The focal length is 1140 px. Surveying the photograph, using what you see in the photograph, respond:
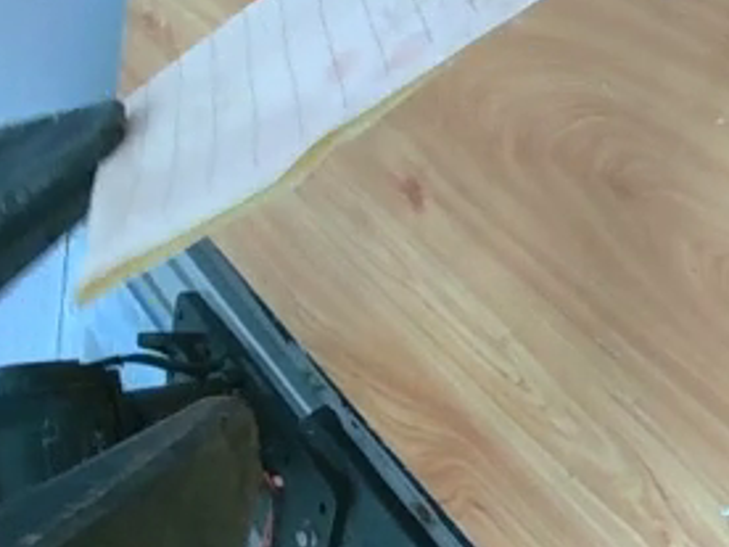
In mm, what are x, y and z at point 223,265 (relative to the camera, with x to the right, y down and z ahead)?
(-74, -4, 658)

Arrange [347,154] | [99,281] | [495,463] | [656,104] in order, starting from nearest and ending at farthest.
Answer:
1. [99,281]
2. [656,104]
3. [495,463]
4. [347,154]

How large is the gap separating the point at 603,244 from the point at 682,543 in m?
0.104

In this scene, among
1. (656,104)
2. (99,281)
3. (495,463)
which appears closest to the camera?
(99,281)

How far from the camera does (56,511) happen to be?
0.366 feet

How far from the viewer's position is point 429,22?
0.171 metres

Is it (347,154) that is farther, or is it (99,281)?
(347,154)

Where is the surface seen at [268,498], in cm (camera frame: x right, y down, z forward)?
(-4.6, 11.5, 60.0)

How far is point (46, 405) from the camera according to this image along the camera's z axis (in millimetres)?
540

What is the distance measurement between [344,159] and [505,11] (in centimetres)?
37.1

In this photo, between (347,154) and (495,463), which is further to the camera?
(347,154)

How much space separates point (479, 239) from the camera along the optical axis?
0.445 metres

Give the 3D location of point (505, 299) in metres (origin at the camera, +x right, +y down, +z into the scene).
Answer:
(0.056, 0.010, 0.434)

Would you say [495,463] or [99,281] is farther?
[495,463]

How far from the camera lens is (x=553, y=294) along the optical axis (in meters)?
0.408

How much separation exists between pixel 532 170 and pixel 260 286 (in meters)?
0.240

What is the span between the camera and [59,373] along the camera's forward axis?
21.67 inches

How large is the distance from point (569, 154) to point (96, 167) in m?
0.219

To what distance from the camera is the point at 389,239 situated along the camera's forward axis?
50.3 centimetres

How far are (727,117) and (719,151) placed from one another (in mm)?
11

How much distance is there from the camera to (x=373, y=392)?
0.525 meters

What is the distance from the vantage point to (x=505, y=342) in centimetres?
43.6

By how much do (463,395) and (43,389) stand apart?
198mm
